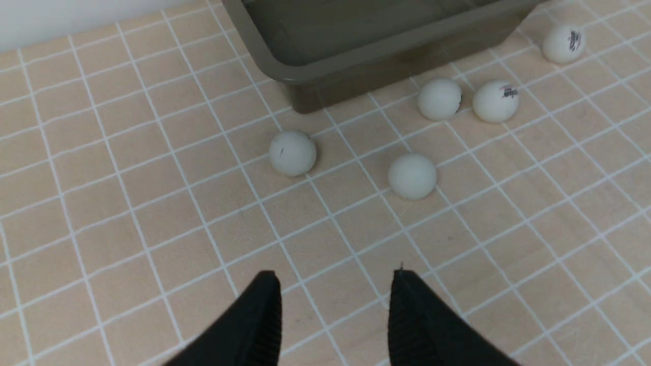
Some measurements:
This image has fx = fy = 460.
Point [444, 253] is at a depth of 37.2 cm.
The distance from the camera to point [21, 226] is 36.8 cm.
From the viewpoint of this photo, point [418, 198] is 37.9 cm away.
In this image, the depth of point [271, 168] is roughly 40.4 cm.
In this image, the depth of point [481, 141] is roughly 42.7 cm.
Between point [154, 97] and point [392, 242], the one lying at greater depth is point [154, 97].
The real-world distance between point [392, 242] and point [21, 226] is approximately 29.9 cm.
